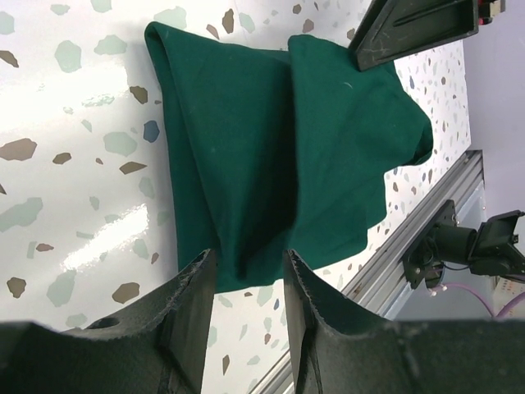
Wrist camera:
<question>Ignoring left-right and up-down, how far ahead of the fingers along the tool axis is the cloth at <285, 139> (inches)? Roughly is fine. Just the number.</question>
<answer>4</answer>
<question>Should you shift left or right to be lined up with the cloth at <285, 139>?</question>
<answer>right</answer>
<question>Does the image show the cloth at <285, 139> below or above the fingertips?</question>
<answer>above</answer>
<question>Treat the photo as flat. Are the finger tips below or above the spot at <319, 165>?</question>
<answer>below</answer>
